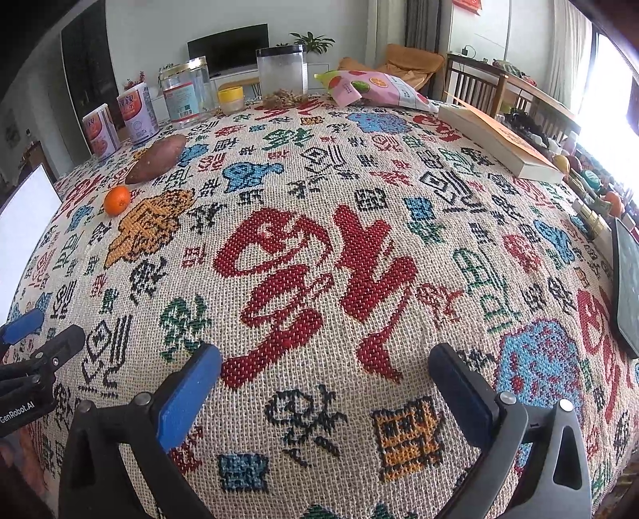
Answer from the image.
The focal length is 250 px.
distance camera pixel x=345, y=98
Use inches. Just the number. 12.2
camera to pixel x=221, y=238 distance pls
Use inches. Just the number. 6.2
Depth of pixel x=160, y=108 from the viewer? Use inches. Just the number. 71.7
